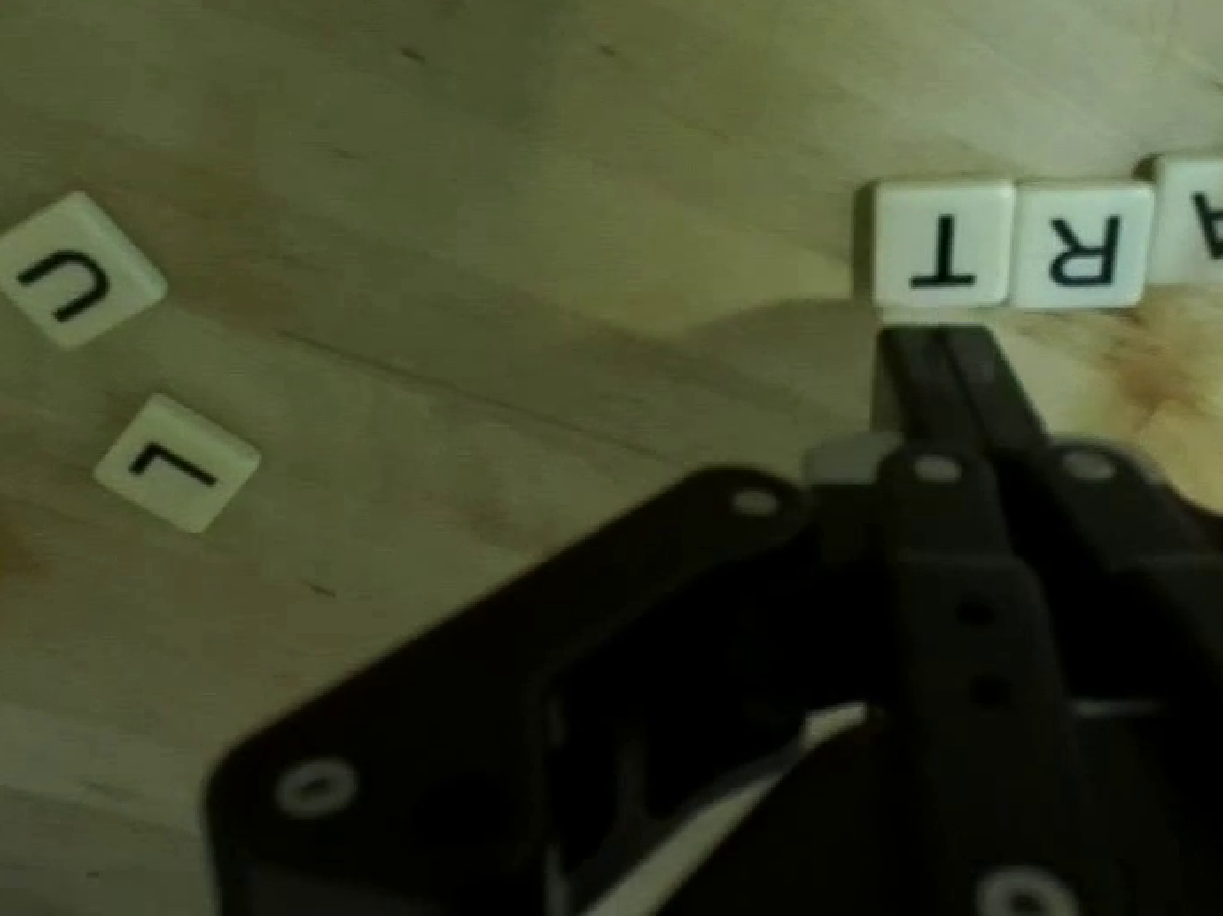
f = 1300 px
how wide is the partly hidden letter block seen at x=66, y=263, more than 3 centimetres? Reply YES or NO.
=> NO.
